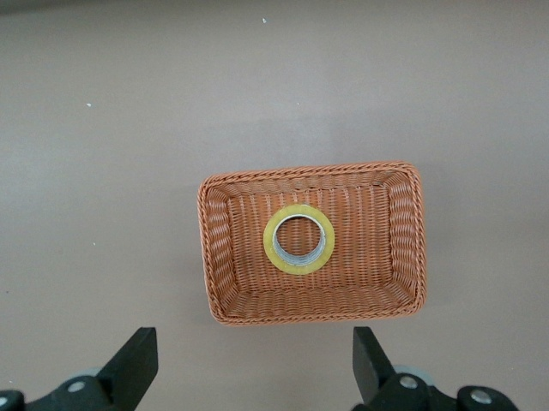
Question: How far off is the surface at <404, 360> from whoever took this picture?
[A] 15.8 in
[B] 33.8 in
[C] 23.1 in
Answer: C

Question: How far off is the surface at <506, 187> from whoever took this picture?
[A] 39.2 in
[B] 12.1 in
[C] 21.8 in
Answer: C

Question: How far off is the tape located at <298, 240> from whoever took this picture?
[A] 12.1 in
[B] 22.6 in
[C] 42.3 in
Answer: B

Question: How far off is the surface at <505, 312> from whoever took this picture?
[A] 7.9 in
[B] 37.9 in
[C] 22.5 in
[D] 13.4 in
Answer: C

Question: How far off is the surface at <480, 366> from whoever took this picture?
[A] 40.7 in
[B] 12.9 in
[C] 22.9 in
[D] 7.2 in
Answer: C

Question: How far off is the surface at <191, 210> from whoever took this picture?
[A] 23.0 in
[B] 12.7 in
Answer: A

